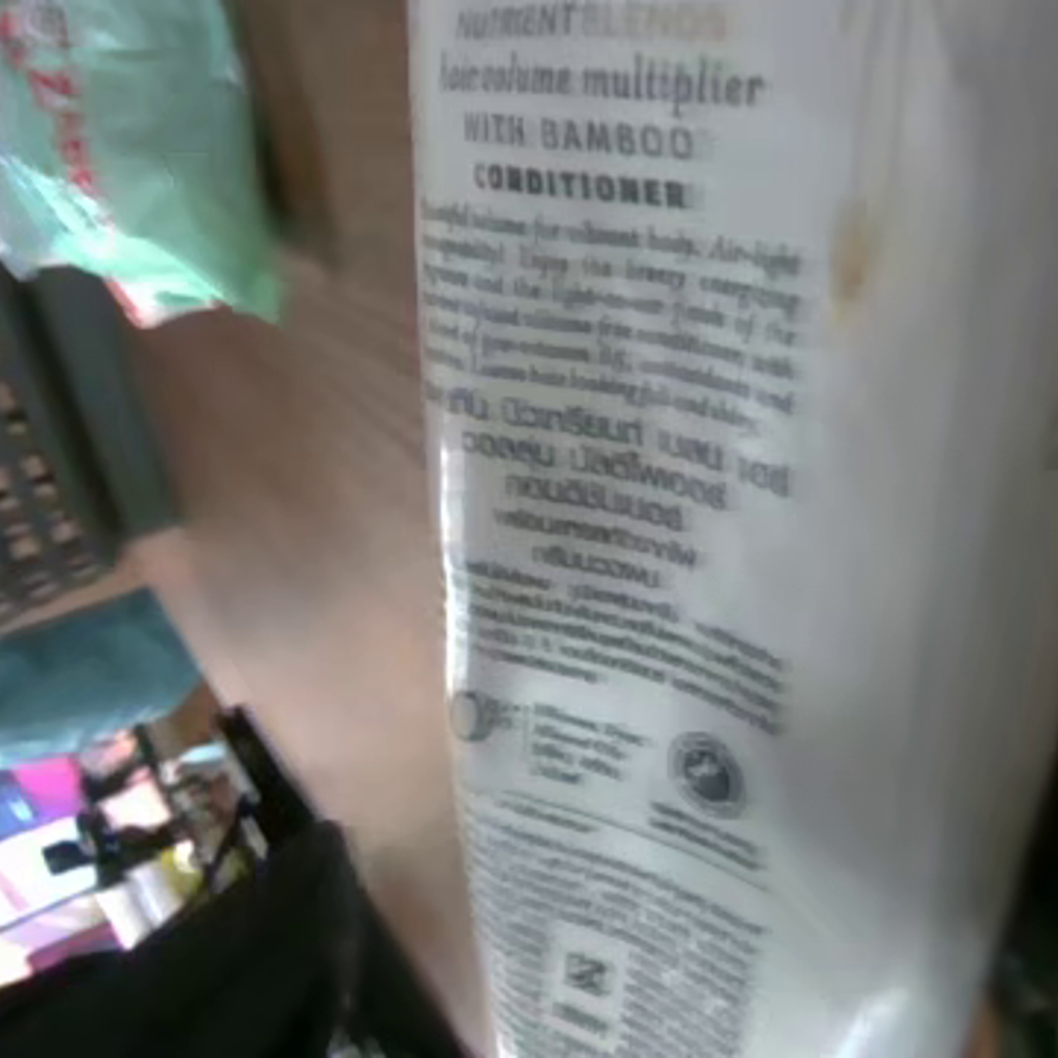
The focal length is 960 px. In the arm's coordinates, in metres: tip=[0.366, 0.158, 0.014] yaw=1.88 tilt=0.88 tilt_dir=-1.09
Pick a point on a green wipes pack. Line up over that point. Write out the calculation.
Green wipes pack: pixel (74, 98)
Where the gripper would land: (668, 875)
Error right in the image ≈ -0.177 m
Error up in the image ≈ 0.052 m
Image right, in the arm's axes = (cos(yaw), sin(yaw)) = (cos(1.88), sin(1.88)) = (-0.304, 0.953)
Image up, in the arm's axes = (-sin(yaw), cos(yaw)) = (-0.953, -0.304)
Move = error right * image right + error up * image up = -0.177 * (-0.304, 0.953) + 0.052 * (-0.953, -0.304) = (0.004, -0.184) m
New position = tip + move = (0.366, 0.158) + (0.004, -0.184) = (0.370, -0.026) m
Length of the move = sqrt(0.004^2 + (-0.184)^2) = 0.184 m
Lined up to begin with (within 0.02 m)? 0.184 >= 0.02, so no
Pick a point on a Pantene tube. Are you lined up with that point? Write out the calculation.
Pantene tube: pixel (800, 210)
Where the gripper would land: (668, 875)
Error right in the image ≈ 0.006 m
Error up in the image ≈ 0.065 m
Image right, in the arm's axes = (cos(yaw), sin(yaw)) = (cos(1.88), sin(1.88)) = (-0.304, 0.953)
Image up, in the arm's axes = (-sin(yaw), cos(yaw)) = (-0.953, -0.304)
Move = error right * image right + error up * image up = 0.006 * (-0.304, 0.953) + 0.065 * (-0.953, -0.304) = (-0.064, -0.014) m
New position = tip + move = (0.366, 0.158) + (-0.064, -0.014) = (0.302, 0.144) m
Length of the move = sqrt((-0.064)^2 + (-0.014)^2) = 0.066 m
Lined up (within 0.02 m)? 0.066 >= 0.02, so no
